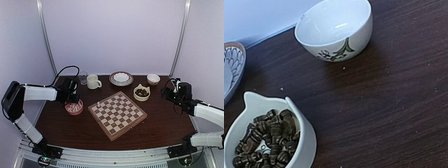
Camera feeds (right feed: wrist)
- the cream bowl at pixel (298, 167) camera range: 10.0 in
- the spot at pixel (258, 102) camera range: 12.4 in
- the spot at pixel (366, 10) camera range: 13.0 in
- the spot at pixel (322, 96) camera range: 13.3 in
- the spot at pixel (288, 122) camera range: 11.6 in
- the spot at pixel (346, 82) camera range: 13.3 in
